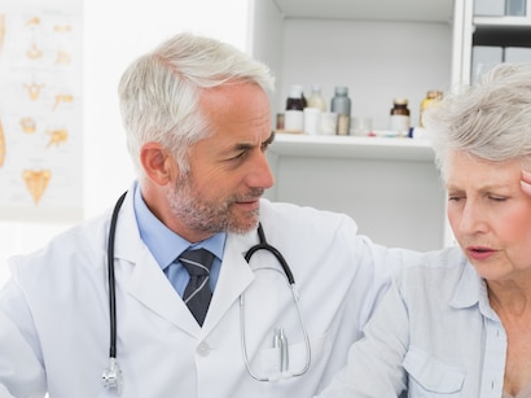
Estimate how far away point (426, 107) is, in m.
2.164
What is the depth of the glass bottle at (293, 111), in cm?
220.5
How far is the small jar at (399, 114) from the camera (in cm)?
221.7
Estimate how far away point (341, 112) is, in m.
2.236
